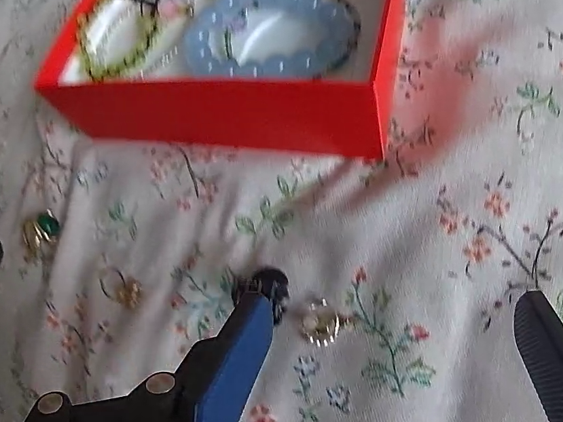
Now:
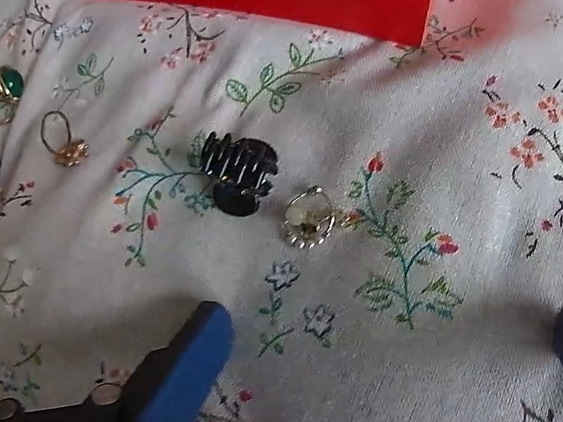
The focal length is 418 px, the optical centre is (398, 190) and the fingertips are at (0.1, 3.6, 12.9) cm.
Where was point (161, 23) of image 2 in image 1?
[168, 170]
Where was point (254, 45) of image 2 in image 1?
[249, 183]
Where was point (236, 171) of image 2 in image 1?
[259, 296]
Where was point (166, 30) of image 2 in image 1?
[174, 175]
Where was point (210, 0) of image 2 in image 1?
[201, 140]
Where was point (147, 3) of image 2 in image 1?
[149, 144]
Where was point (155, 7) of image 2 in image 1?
[158, 152]
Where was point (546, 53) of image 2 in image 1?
[490, 149]
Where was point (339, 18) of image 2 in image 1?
[311, 144]
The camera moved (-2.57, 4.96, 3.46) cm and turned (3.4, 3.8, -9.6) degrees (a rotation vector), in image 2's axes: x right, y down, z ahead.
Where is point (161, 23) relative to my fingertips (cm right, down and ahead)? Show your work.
In image 1: (168, 170)
Lens distortion: too large to triangulate
Depth ≈ 14.5 cm
Right of the camera ≈ -9.9 cm
Down from the camera ≈ -7.0 cm
Offset = (right, down, depth) - fingertips = (-9.9, -7.0, 14.5) - (0.1, 3.6, 12.9) = (-10.0, -10.6, 1.6) cm
If I closed now, would that point be between the fingertips? no
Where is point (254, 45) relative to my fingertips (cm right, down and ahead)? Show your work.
In image 1: (249, 183)
Lens distortion: too large to triangulate
Depth ≈ 14.5 cm
Right of the camera ≈ -5.4 cm
Down from the camera ≈ -5.5 cm
Offset = (right, down, depth) - fingertips = (-5.4, -5.5, 14.5) - (0.1, 3.6, 12.9) = (-5.5, -9.1, 1.6) cm
If I closed now, would that point be between the fingertips? no
